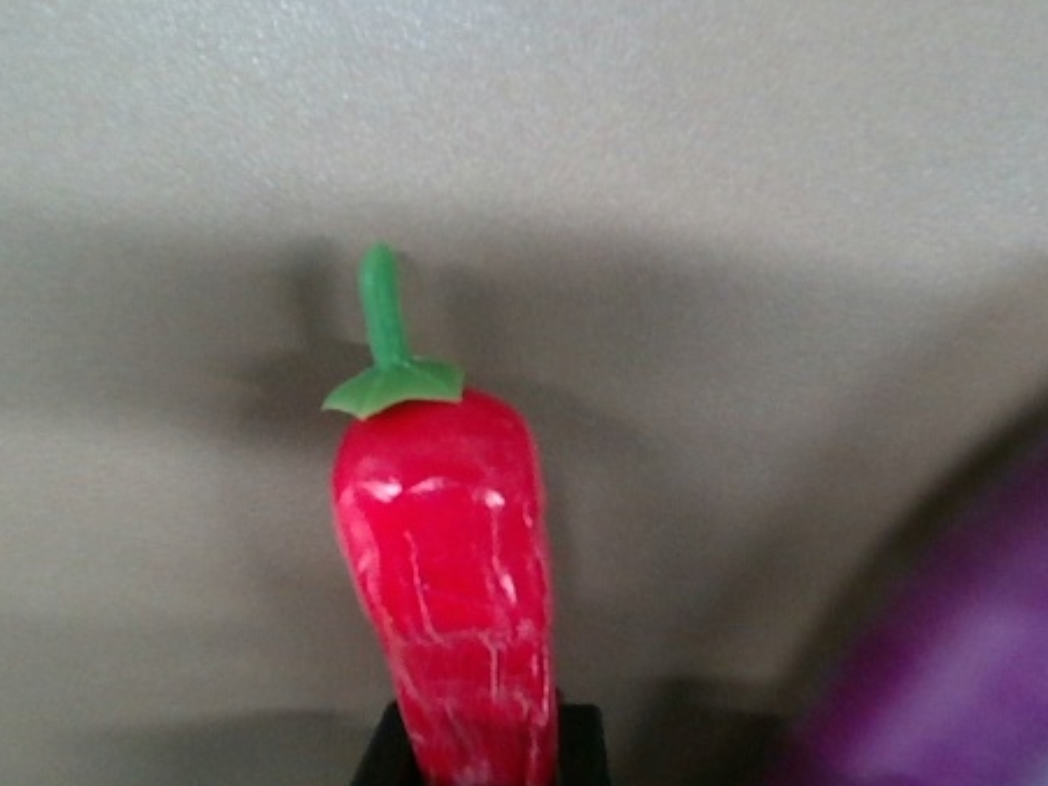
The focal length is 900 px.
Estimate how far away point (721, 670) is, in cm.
16.4
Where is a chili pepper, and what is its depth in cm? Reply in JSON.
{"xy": [435, 489], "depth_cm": 11.5}
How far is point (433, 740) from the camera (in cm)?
12.7
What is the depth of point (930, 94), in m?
0.137
